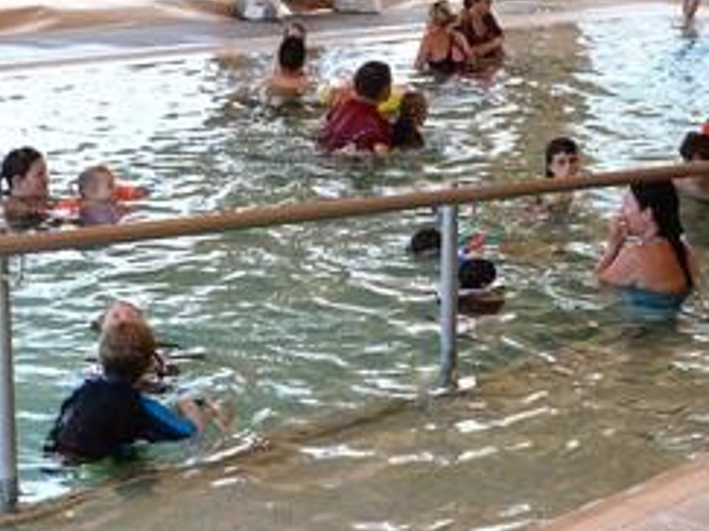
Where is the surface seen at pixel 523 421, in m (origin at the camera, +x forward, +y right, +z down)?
(5.66, 0.57, 0.53)

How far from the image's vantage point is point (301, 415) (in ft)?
19.3

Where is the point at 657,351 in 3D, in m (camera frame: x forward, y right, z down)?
(6.66, 1.22, 0.34)

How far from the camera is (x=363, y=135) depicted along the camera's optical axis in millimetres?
10393

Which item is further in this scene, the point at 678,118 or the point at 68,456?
the point at 678,118

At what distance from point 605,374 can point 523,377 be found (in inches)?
13.3

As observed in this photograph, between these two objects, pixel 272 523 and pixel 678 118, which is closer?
pixel 272 523

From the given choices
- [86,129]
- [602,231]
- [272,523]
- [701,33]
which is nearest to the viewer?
[272,523]

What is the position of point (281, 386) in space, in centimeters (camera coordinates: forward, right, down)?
(624, -27, 45)

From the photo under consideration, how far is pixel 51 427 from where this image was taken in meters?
5.63

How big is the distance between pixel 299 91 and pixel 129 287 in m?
5.50

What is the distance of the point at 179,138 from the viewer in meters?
11.2

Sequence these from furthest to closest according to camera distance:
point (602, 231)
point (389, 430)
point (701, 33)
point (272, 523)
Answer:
point (701, 33), point (602, 231), point (389, 430), point (272, 523)

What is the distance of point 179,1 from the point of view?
1853 cm

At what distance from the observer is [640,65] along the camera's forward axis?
15.8 metres

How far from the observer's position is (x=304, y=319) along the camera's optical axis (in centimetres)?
705

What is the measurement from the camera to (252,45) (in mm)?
16047

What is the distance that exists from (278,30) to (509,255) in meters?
9.67

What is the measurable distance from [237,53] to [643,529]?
11.7 m

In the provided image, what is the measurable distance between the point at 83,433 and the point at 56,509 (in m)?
0.50

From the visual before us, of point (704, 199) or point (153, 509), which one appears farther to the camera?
point (704, 199)

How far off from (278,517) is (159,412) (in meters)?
0.81

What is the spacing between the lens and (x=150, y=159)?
10.5 meters
